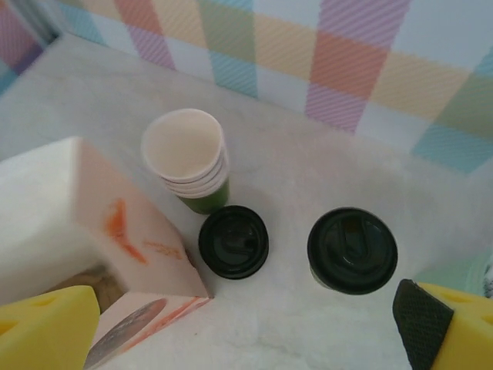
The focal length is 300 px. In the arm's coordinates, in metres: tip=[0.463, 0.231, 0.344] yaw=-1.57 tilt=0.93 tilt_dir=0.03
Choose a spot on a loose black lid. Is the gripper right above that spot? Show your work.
Loose black lid: at (233, 241)
Spot straight below the gripper: (259, 330)
Error right in the picture ≈ -0.030 m
Error up in the picture ≈ 0.105 m
Picture right, in the arm's axes = (cos(yaw), sin(yaw)) = (cos(-1.57), sin(-1.57)) = (0.001, -1.000)
Picture up, in the arm's axes = (-sin(yaw), cos(yaw)) = (1.000, 0.001)
Move = error right × picture right + error up × picture up = -0.030 × (0.001, -1.000) + 0.105 × (1.000, 0.001) = (0.105, 0.030) m
New position = tip + move = (0.463, 0.231) + (0.105, 0.030) = (0.568, 0.261) m
Length of the move = √(0.105² + 0.030²) = 0.109 m
Lined up (within 0.02 m)? 0.109 ≥ 0.02, so no
